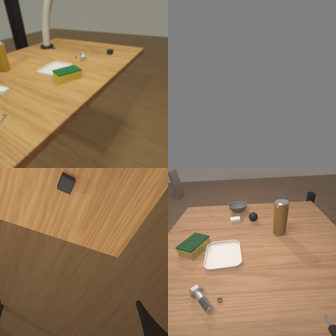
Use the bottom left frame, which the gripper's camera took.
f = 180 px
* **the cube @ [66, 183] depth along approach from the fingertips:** 28 cm
